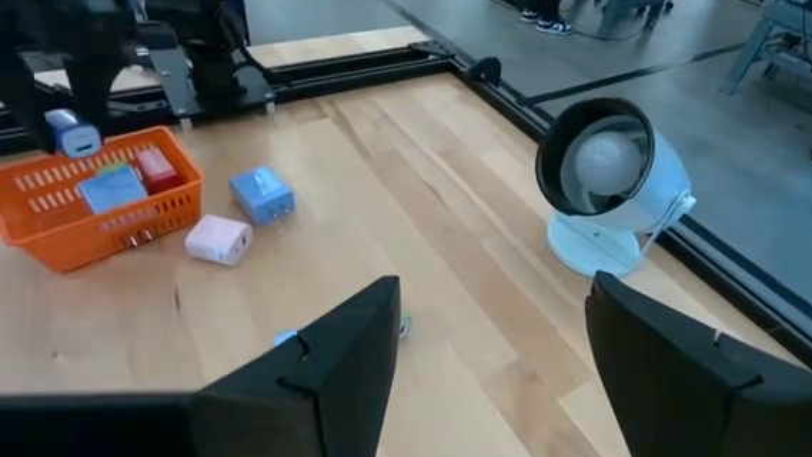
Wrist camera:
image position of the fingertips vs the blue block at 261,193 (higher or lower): Lower.
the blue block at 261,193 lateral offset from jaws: Left 8.4 in.
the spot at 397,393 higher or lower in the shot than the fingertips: Lower.
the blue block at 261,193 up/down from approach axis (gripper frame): Down 3.6 in.
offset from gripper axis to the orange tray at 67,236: Left 13.2 in; down 3.8 in.
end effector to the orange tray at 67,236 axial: 10.2 in.
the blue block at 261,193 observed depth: 19.0 in.
